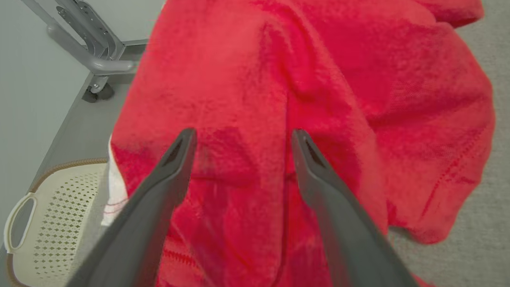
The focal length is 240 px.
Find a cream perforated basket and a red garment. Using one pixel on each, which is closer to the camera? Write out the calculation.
Cream perforated basket: at (50, 226), depth: about 49.7 cm
Red garment: at (289, 78), depth: about 12.0 cm
Comparison: 12.0 < 49.7
Answer: red garment
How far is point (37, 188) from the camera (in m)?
0.482
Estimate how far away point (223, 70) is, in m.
0.110
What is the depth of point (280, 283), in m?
0.123
